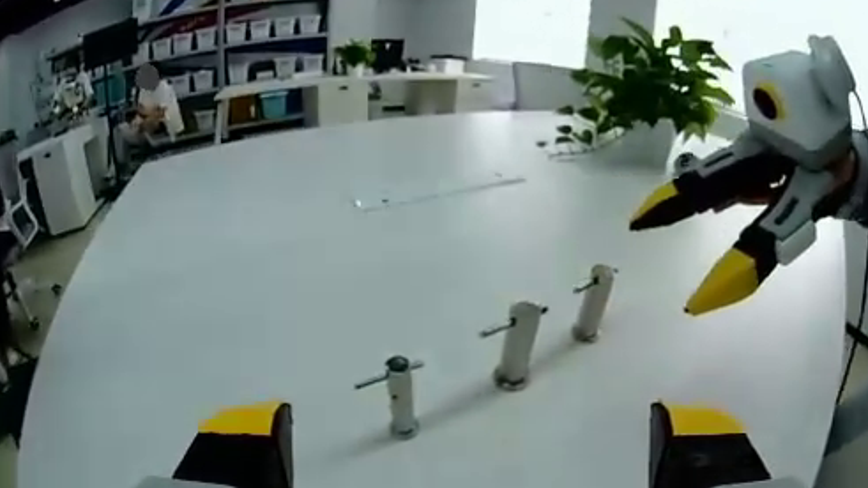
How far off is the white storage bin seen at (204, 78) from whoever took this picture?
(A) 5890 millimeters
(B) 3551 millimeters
B
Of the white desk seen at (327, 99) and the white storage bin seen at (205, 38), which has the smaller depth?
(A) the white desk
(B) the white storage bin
A
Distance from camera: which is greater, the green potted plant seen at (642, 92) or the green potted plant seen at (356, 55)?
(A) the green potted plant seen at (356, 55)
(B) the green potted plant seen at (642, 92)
A
